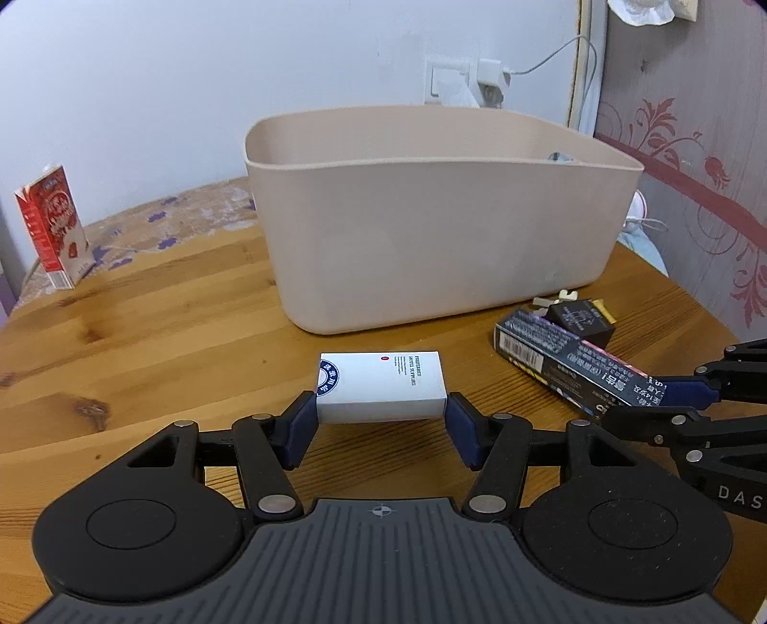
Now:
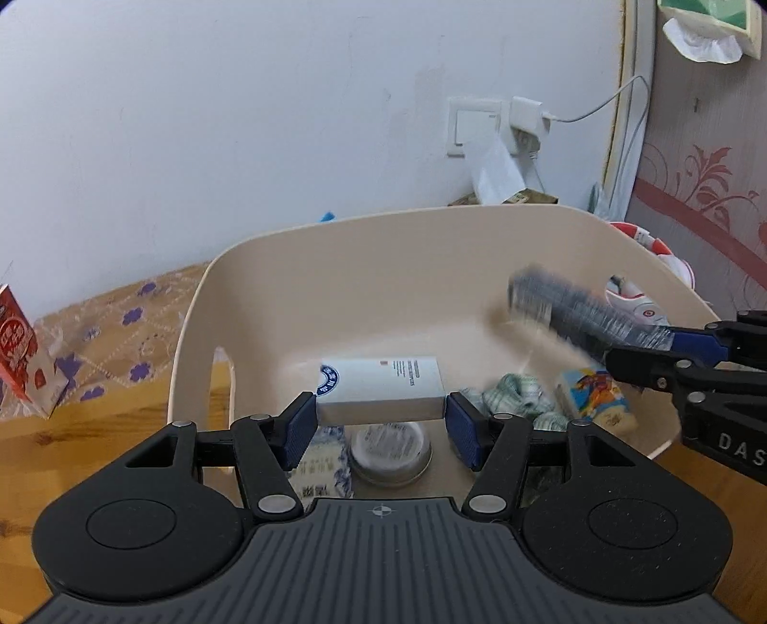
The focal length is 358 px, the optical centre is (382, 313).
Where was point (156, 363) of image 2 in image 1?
[182, 236]
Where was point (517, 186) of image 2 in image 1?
hidden
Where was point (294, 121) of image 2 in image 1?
[303, 70]
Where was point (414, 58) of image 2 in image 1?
[398, 26]
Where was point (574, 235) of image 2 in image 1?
[519, 131]
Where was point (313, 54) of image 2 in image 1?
[319, 20]
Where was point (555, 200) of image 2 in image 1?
hidden
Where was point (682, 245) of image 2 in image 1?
[638, 186]
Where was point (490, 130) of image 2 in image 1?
[460, 85]
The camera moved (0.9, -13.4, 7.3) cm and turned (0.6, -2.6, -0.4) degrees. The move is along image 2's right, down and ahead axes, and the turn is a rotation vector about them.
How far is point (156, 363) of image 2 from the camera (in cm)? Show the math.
Same point in image 1: (182, 236)
Lens distortion: too large to triangulate
Depth by eye: about 29.5 cm
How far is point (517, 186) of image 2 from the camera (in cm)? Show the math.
Same point in image 1: hidden, so can't triangulate
Depth by eye: about 42.0 cm
